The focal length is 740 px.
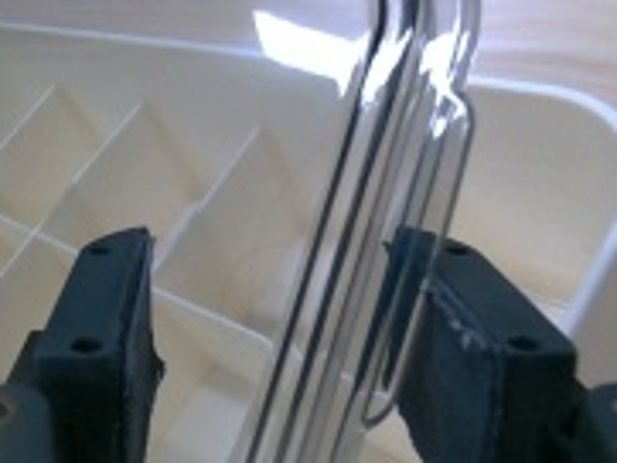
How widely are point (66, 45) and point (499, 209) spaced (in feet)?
0.521

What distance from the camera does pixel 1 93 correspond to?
296 millimetres

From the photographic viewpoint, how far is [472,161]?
18.9cm

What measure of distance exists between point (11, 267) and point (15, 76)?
3.84 inches

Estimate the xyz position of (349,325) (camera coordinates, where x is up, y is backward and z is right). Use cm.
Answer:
(-1.2, -9.6, 0.5)

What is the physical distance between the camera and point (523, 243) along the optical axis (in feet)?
0.667

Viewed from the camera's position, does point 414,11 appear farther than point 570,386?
Yes

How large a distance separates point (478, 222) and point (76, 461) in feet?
0.505

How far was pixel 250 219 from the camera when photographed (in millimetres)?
233

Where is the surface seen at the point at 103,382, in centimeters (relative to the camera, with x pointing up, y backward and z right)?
(-1.5, -7.0, -2.0)

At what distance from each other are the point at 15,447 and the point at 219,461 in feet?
0.541

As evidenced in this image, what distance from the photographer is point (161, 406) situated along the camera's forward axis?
0.743 feet

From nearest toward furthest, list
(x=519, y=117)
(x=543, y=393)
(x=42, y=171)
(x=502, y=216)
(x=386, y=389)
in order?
(x=543, y=393) < (x=386, y=389) < (x=519, y=117) < (x=502, y=216) < (x=42, y=171)

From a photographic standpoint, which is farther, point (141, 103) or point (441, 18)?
point (141, 103)

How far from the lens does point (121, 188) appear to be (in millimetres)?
261

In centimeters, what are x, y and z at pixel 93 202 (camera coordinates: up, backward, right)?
(1.0, -25.3, -7.6)

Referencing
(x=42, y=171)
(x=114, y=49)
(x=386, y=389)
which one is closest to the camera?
(x=386, y=389)

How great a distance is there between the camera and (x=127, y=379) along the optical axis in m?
0.073

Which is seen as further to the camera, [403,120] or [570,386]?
[403,120]

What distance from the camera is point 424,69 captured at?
102 mm

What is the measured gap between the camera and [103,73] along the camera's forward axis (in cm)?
25.8

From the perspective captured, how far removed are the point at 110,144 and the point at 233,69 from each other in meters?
0.066
